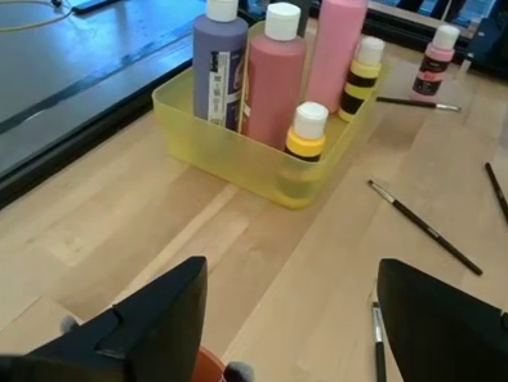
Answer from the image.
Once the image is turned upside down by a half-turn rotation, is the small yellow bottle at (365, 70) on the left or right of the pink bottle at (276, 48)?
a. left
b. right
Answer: a
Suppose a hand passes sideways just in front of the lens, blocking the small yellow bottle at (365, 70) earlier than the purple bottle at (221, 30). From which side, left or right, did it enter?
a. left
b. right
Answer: b
